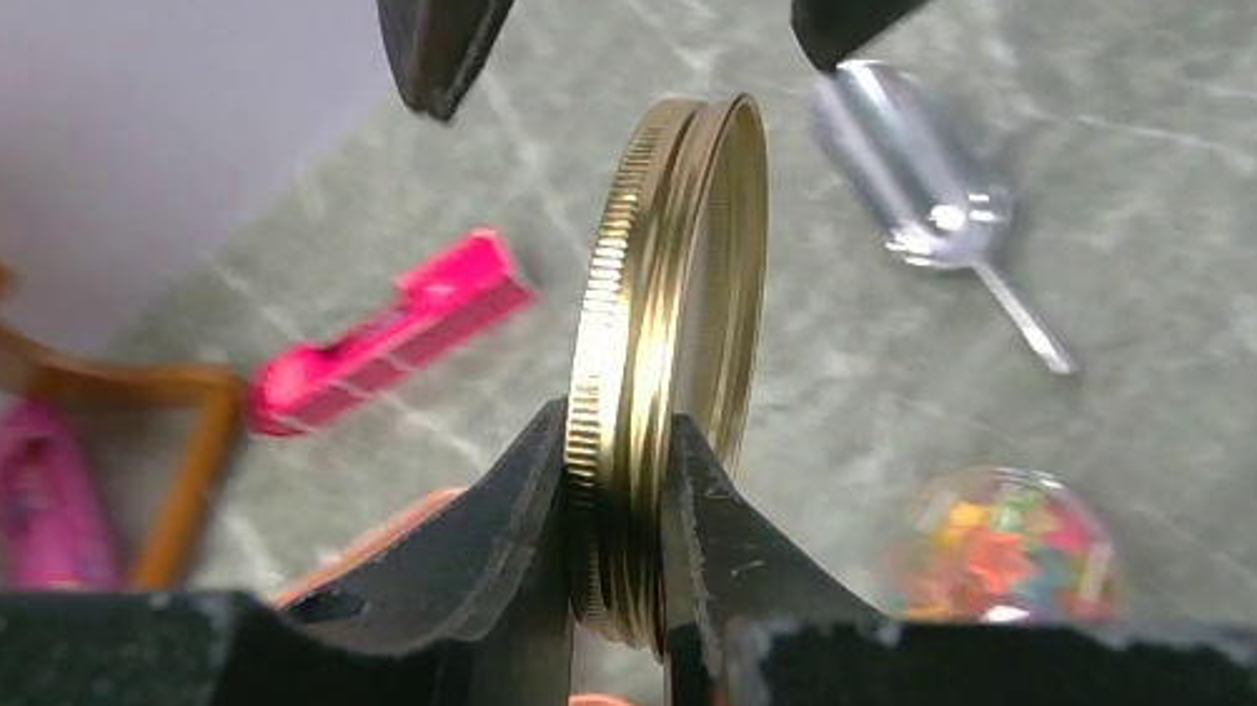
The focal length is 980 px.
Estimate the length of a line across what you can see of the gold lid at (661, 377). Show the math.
Physical span ≈ 7.4 cm
Endpoints: (621, 639), (703, 104)
Apparent span = √((703 - 621)² + (639 - 104)²) = 541 px
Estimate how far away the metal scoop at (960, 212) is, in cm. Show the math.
Physical span ≈ 6.2 cm
Endpoints: (905, 260), (999, 181)
Apparent span = √((999 - 905)² + (260 - 181)²) = 123 px
Distance = focal length × physical span / apparent span = 980 × 6.2 / 123 = 49.4 cm
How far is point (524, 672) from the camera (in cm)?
8.0
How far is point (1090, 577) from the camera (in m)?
0.337
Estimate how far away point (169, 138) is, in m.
0.638
